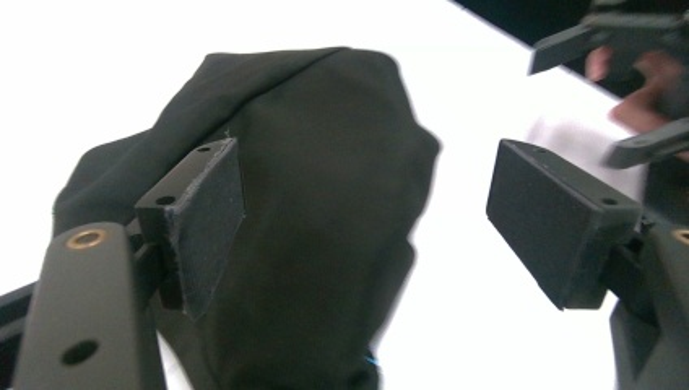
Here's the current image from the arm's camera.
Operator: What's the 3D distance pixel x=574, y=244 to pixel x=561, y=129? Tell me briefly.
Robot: Roughly 32.5 centimeters in a straight line.
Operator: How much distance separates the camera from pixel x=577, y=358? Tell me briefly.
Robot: Roughly 21.5 centimeters.
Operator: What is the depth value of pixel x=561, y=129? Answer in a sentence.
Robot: It's 34.7 centimeters away.
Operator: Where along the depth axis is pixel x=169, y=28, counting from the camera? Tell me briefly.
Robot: Around 27.6 centimeters.
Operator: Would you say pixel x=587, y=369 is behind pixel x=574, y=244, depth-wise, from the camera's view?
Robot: yep
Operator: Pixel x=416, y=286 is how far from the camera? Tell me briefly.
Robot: Depth: 21.3 centimeters.
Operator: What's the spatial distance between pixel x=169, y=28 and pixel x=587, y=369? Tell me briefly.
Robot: Approximately 37.7 centimeters.
